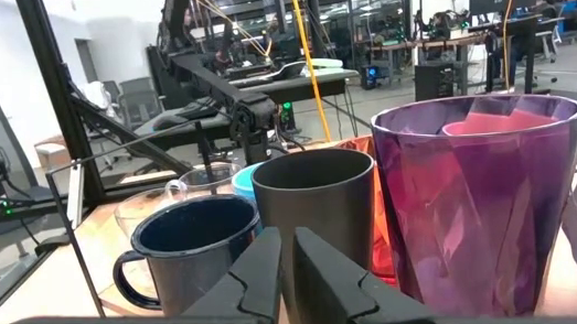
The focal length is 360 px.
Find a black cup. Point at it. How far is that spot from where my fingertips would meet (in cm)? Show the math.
Where the fingertips would meet: at (291, 241), depth ≈ 10.9 cm
Black cup: at (194, 237), depth ≈ 32.7 cm
Ahead = object depth - fingertip depth = 32.7 - 10.9 = 21.8 cm
Right of the fingertips ≈ -6.7 cm
Down from the fingertips ≈ 3.4 cm
Total distance = sqrt(ahead^2 + right^2 + down^2) = sqrt(21.8^2 + (-6.7)^2 + 3.4^2) = 23.1 cm
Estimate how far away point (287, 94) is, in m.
1.14
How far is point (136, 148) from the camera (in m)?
0.74
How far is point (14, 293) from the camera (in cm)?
49.1
